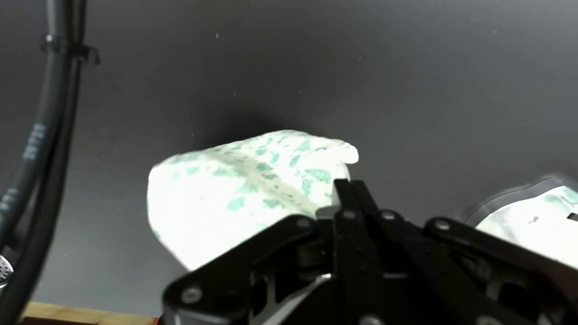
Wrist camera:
Guess how far point (x=416, y=90) is from the lens. Report lengths in metres. Round it. Leave out the unit.
=> 0.36
Estimate the camera's range to point (x=171, y=260). Report lengths in metres. Round it. Leave out the unit.
=> 0.49
Quick one: depth of point (x=346, y=284) in metres? Round it. Leave out the unit.
=> 0.08
Which sits in front relative to the camera, point (x=31, y=44) or point (x=31, y=311)?
=> point (x=31, y=44)
Point (x=303, y=123) is how far from the camera in metres? Round it. Leave out the unit.
=> 0.38
